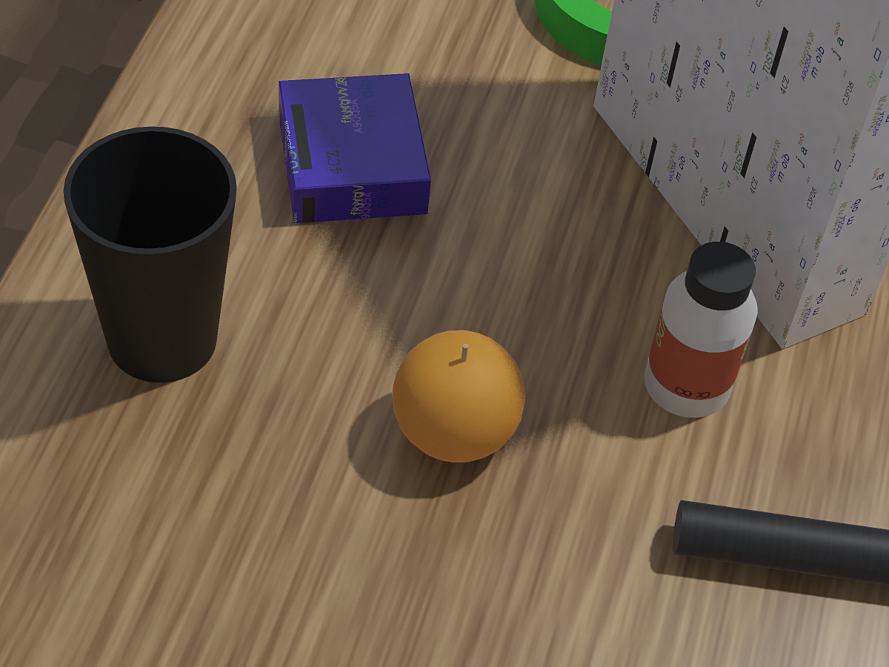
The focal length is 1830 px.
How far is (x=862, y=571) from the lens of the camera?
81.6cm

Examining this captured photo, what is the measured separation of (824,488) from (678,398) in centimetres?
8.0

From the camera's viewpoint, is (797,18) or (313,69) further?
(313,69)

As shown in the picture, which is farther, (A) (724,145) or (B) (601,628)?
(A) (724,145)

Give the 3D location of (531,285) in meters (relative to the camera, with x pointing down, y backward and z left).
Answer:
(-0.024, -0.925, -0.044)

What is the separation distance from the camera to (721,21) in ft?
2.816

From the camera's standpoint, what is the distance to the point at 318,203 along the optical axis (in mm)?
928

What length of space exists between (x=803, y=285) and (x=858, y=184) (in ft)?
0.225

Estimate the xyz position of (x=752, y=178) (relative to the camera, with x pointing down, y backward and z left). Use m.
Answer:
(-0.074, -0.881, -0.148)

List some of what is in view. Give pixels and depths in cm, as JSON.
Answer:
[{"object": "cup", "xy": [150, 211], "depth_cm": 85.7}, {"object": "bottle", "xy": [703, 332], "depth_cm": 83.2}]

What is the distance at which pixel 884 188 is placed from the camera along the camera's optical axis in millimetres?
837

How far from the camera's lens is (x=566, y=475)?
33.70 inches

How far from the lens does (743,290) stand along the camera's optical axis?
81.9 cm

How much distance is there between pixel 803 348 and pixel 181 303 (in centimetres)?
31.2

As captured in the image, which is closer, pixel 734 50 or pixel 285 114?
pixel 734 50

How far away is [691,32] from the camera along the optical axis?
886 millimetres

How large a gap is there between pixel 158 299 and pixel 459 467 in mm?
161

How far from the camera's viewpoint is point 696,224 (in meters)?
0.946
